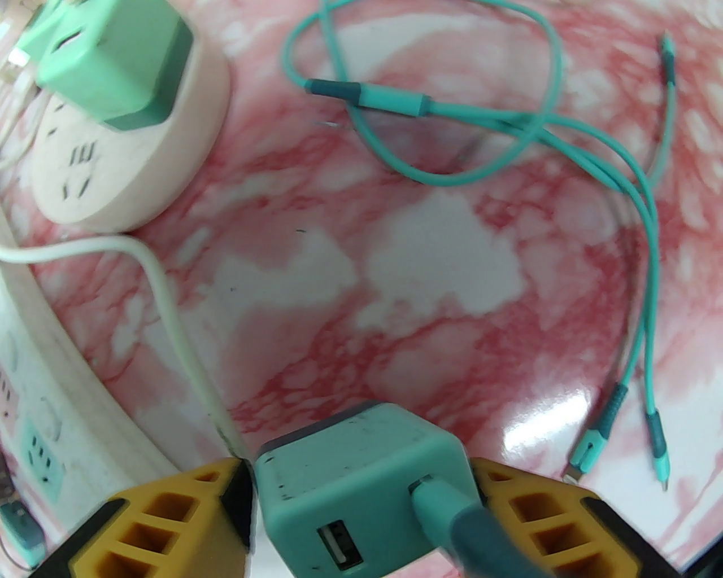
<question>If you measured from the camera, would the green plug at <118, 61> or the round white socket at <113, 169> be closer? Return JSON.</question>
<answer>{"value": "green plug"}</answer>
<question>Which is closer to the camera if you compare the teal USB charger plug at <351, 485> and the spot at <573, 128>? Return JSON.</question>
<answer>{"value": "teal USB charger plug at <351, 485>"}</answer>
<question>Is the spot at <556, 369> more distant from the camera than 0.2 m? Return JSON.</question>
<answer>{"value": false}</answer>
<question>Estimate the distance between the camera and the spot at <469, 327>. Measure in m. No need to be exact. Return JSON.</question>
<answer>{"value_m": 0.11}</answer>
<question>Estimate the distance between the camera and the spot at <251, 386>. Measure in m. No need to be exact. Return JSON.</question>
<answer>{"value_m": 0.12}</answer>
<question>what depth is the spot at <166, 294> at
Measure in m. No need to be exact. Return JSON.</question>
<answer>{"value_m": 0.13}</answer>
